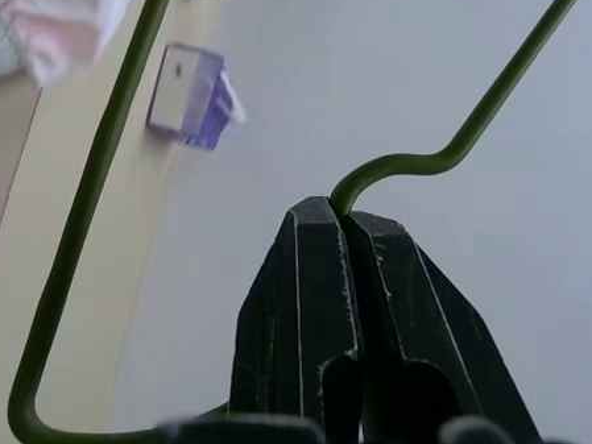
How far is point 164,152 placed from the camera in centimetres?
62.2

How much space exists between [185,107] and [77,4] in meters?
0.329

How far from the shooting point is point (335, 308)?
6.4cm

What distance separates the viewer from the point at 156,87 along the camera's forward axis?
52.6 centimetres

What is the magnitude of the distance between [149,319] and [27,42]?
1.667 ft

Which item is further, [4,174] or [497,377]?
[4,174]

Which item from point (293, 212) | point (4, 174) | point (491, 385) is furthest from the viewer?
point (4, 174)

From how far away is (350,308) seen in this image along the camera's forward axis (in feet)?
0.210

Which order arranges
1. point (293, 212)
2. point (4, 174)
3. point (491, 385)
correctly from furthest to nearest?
point (4, 174), point (293, 212), point (491, 385)

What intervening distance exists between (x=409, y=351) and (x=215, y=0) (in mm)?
701

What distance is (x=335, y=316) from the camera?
6.3 cm

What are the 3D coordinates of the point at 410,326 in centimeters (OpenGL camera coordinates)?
(1.4, -1.2, -6.3)

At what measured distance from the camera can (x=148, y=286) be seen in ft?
2.205

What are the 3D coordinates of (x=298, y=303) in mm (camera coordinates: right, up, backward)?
(1, -10, -64)

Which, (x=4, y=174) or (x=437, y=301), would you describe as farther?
(x=4, y=174)

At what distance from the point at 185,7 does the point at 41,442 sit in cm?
54.1

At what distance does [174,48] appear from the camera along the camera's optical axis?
531 mm

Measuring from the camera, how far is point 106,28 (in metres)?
0.244

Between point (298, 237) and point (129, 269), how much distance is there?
555 millimetres

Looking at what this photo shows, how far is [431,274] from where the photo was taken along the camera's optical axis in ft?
0.230

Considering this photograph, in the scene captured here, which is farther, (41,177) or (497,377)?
(41,177)

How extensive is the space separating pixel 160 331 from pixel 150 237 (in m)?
0.120

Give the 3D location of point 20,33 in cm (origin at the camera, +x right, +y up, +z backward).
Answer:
(-10.8, 7.4, -20.1)
